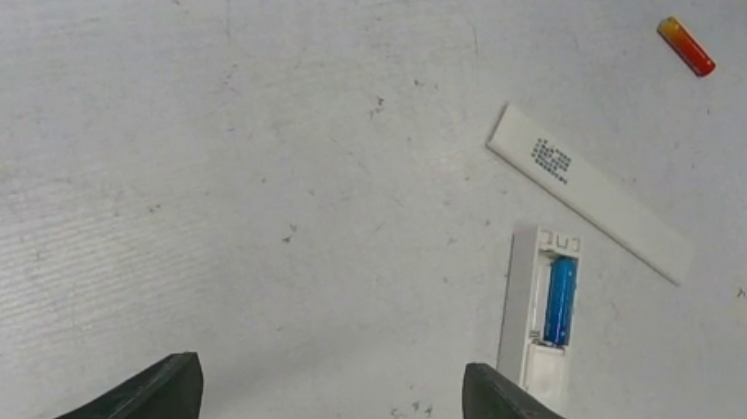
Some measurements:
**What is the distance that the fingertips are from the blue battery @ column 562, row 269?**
Distance is 8.3 in.

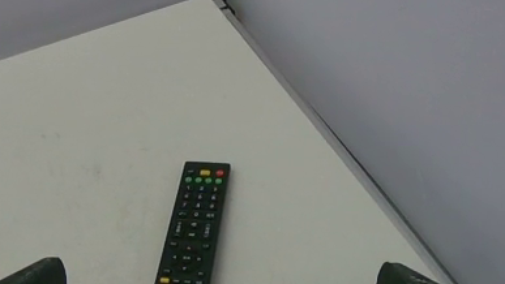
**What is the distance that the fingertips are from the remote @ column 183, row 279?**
Distance is 11.2 in.

